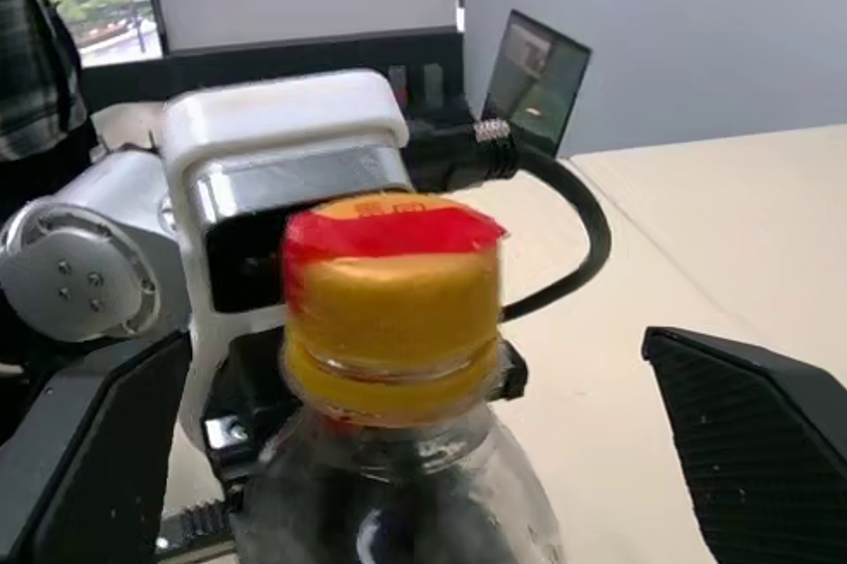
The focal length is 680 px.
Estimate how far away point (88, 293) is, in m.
0.239
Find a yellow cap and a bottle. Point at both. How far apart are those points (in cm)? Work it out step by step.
Yellow cap: pixel (394, 294), depth: about 7.1 cm
Bottle: pixel (402, 563), depth: about 9.1 cm
Offset in the image plane: about 3.7 cm
Depth offset = 9.1 - 7.1 = 2.0 cm
Total distance = sqrt(offset in the image plane^2 + depth offset^2) = sqrt(3.7^2 + 2.0^2) = 4.2 cm
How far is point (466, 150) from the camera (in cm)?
13.9
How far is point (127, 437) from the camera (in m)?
0.076
